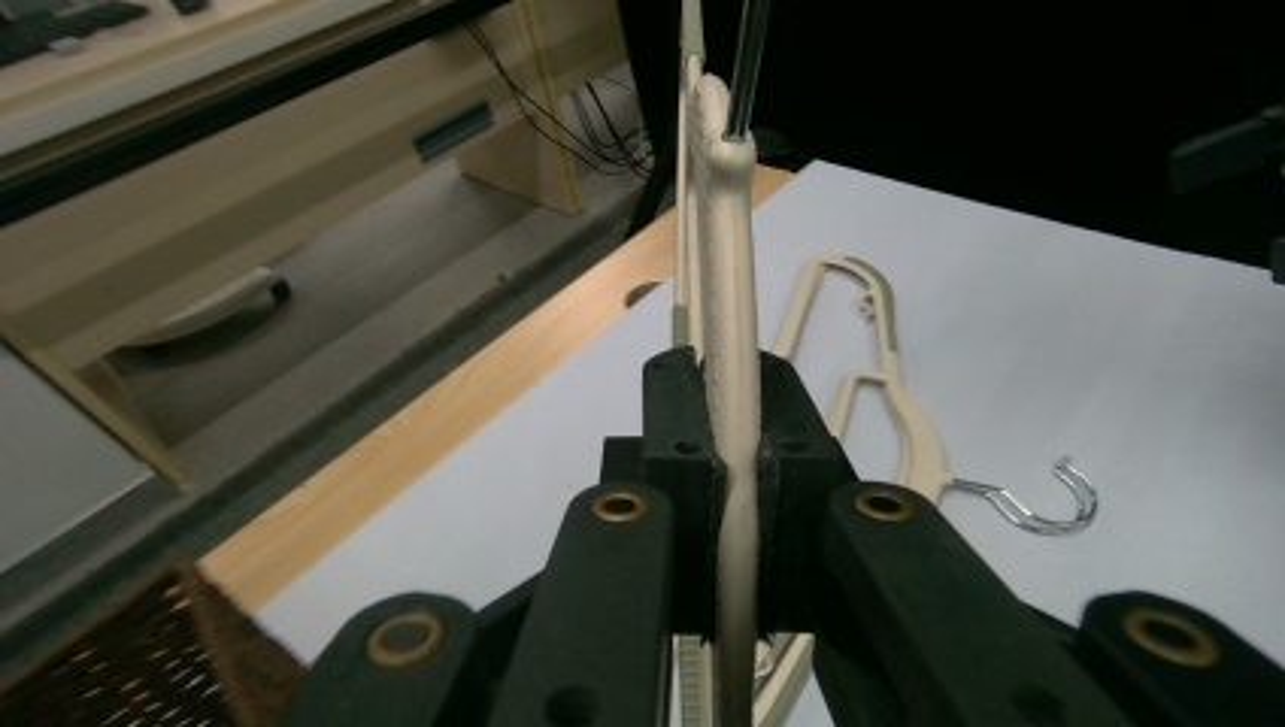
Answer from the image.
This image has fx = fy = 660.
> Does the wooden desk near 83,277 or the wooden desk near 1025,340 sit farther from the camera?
the wooden desk near 83,277
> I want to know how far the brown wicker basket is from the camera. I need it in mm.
318 millimeters
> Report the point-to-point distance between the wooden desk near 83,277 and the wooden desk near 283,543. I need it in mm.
1001 millimeters
